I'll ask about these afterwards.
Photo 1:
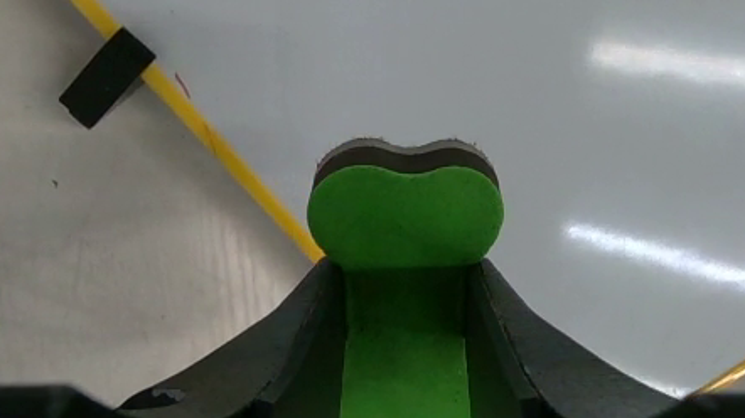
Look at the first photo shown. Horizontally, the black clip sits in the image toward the left.
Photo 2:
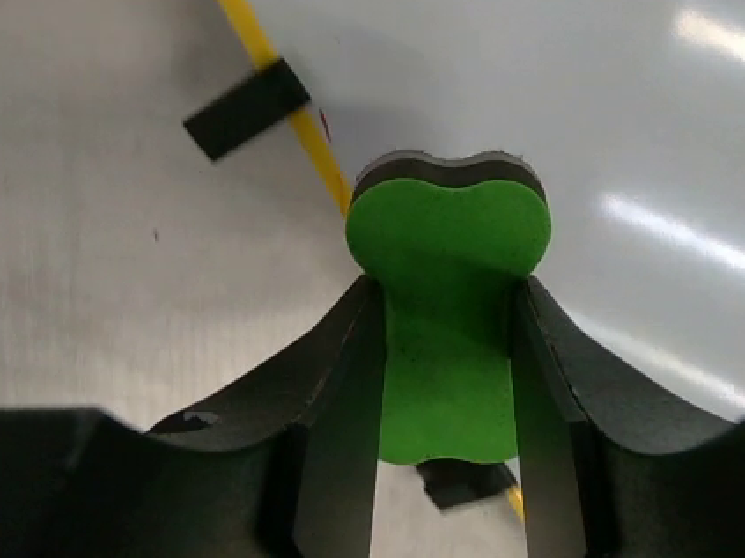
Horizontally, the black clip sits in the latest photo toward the left.
